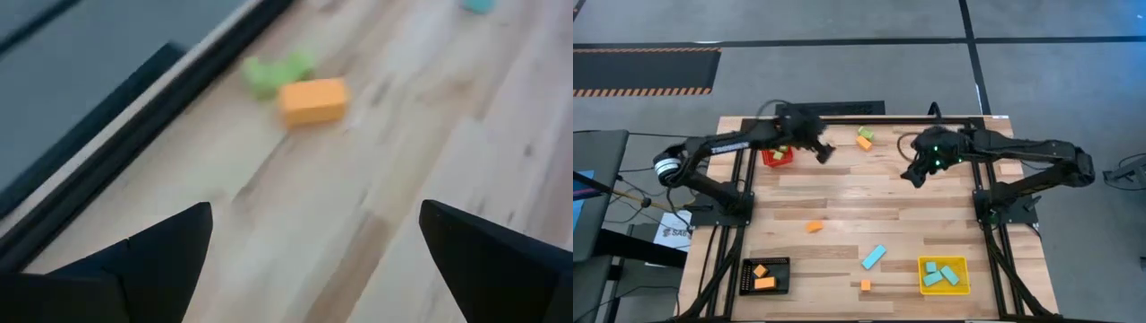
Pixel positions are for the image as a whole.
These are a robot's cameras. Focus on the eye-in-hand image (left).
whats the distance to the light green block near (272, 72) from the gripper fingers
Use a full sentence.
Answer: The light green block near (272, 72) is located 22.9 cm from the end effector's fingertips.
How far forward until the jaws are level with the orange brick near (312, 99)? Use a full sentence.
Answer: In the pointing direction, the distance still to close between the jaws and the orange brick near (312, 99) is 17.1 cm.
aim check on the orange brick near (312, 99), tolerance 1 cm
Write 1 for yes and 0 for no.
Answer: 0
